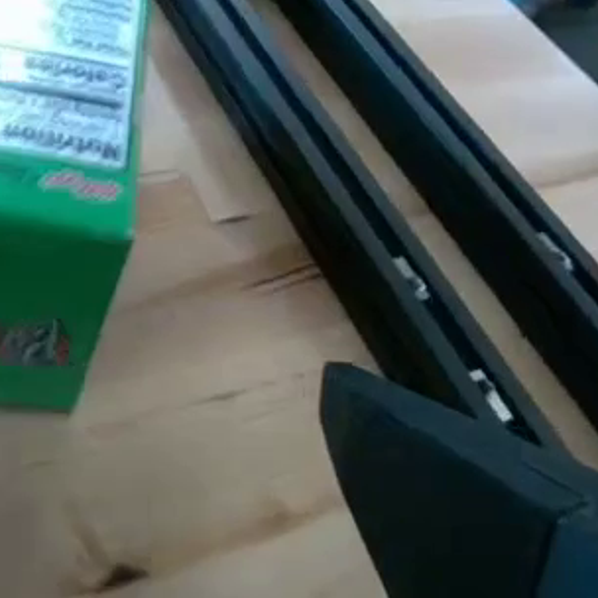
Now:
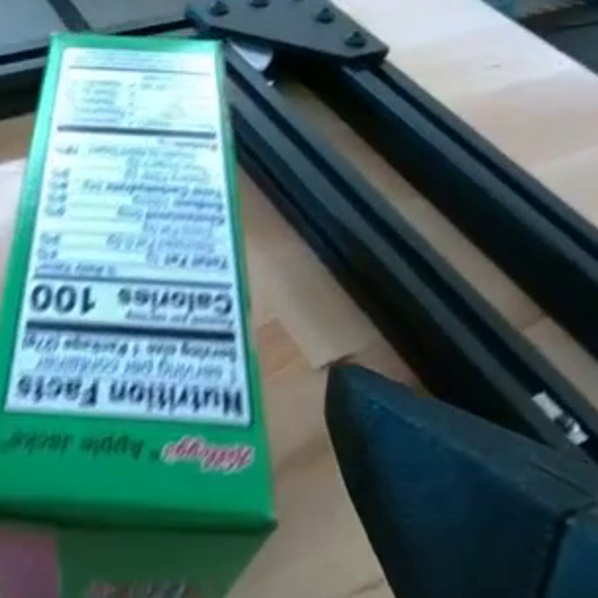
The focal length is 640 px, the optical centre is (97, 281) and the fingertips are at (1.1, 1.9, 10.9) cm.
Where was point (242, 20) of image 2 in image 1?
out of view
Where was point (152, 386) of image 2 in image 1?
[42, 131]
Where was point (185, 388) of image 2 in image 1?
[71, 137]
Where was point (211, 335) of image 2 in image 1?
[102, 102]
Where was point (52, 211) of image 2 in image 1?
out of view
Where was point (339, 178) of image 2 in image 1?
[267, 56]
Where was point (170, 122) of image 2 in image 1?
out of view
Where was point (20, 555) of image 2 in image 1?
out of view
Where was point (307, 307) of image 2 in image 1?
[217, 171]
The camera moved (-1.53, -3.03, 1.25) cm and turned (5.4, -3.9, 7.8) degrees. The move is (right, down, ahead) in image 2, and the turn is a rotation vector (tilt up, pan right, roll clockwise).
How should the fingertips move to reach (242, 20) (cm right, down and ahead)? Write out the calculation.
Same point in image 1: out of view, so can't triangulate
Estimated depth ≈ 26.5 cm
Right of the camera = (x − centre x) × depth ÷ focal length = (242 − 97) × 26.5 ÷ 640 = 6.0 cm
Down from the camera = (y − centre y) × depth ÷ focal length = (20 − 281) × 26.5 ÷ 640 = -10.8 cm
Offset = (right, down, depth) − fingertips = (6.0, -10.8, 26.5) − (1.1, 1.9, 10.9) = (4.9, -12.7, 15.6) cm
Between the fingers? no
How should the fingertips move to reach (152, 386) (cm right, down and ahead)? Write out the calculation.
Same point in image 1: (42, 131)
Lens distortion: small
Corrected for the turn = (42, 131) rotated by (-5.4, 3.9, -7.8) degrees = (71, 199)
Disparity in y = 199 − 386 = -187 px
Pixels from centre = 199 − 281 = -82 px
Depth = (focal length × move down − pixels from centre × move ahead) ÷ disparity = (640 × (-3.03) − (-82) × 1.25) ÷ (-187) = (-1939.2 − (-102.5)) ÷ (-187) = -1836.7 ÷ (-187) = 9.8 cm
Right of the camera = (x − centre x) × depth ÷ focal length = (152 − 97) × 9.8 ÷ 640 = 0.8 cm
Down from the camera = (y − centre y) × depth ÷ focal length = (386 − 281) × 9.8 ÷ 640 = 1.6 cm
Offset = (right, down, depth) − fingertips = (0.8, 1.6, 9.8) − (1.1, 1.9, 10.9) = (-0.3, -0.3, -1.1) cm
Between the fingers? yes
